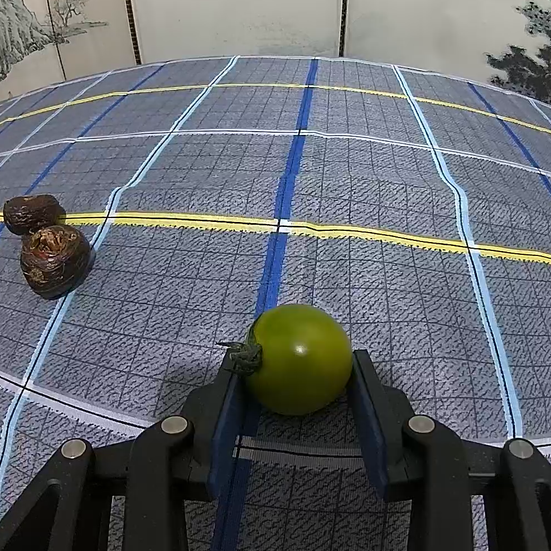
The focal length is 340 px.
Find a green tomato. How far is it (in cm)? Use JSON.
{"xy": [303, 373], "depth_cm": 9.7}
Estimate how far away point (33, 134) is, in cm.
28.3
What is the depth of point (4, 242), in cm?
17.1
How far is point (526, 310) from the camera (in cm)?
14.2
